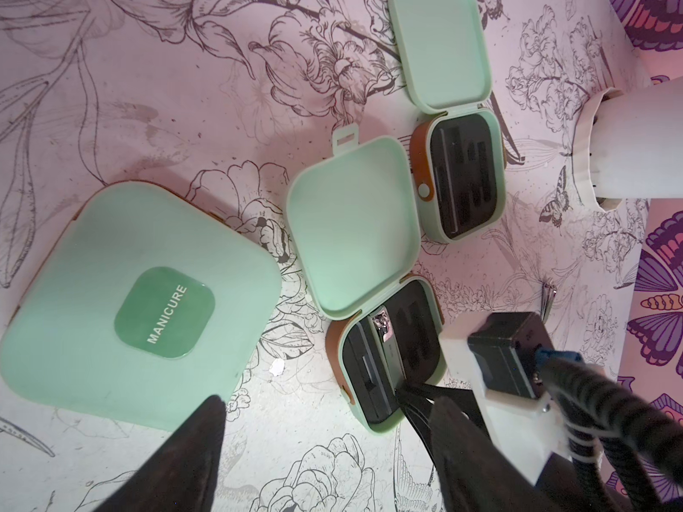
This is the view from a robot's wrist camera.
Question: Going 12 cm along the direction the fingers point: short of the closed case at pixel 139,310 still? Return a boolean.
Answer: false

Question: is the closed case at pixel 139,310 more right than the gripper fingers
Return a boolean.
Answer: false

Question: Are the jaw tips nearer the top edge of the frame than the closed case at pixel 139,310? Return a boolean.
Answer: false

